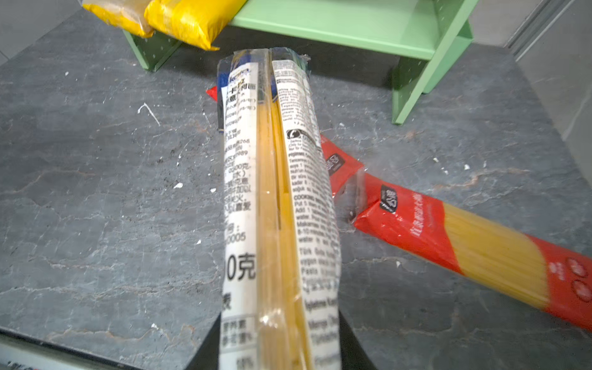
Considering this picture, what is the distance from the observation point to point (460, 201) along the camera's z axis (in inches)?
12.98

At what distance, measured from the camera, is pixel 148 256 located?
257 mm

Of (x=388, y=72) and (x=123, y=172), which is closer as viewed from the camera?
(x=123, y=172)

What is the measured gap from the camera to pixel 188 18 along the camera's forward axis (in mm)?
239

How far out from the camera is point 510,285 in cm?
25.4

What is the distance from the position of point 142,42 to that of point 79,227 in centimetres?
32.5

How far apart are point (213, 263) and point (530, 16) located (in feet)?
2.74

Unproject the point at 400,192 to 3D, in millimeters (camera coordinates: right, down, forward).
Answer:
(135, 9, 288)

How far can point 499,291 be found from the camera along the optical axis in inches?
10.29

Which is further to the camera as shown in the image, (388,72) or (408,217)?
(388,72)

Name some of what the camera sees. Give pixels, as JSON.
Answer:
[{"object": "clear black-and-white printed bag", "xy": [276, 190]}]

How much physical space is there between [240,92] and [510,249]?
344mm

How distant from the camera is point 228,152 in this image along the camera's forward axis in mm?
96

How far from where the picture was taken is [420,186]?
0.34m

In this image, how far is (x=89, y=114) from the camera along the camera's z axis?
0.36 metres

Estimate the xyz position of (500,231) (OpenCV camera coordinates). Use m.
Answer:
(0.254, 0.054, 0.283)

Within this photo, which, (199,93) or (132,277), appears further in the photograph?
(199,93)

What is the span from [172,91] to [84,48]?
0.897 feet
